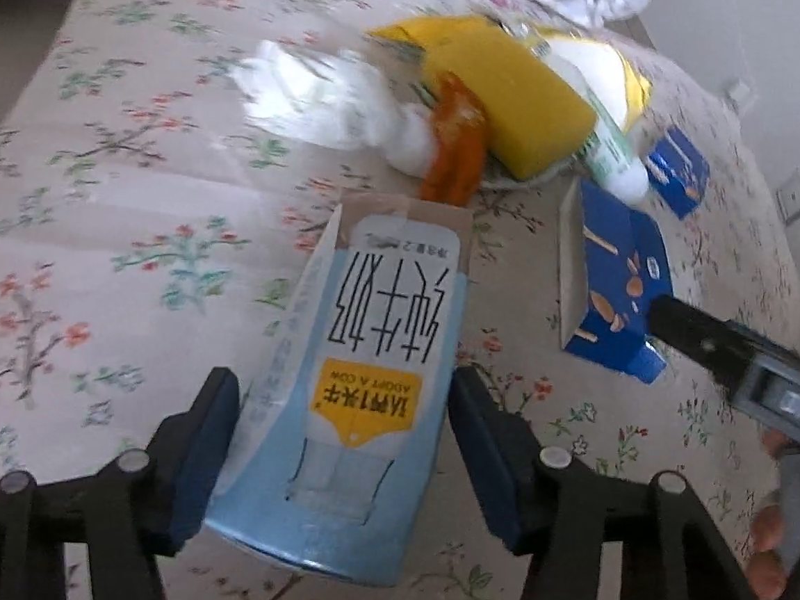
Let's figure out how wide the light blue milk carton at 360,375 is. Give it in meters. 0.047
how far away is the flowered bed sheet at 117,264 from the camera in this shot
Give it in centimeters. 16.2
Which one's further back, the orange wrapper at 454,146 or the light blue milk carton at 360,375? orange wrapper
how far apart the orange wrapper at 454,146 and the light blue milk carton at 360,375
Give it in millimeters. 121
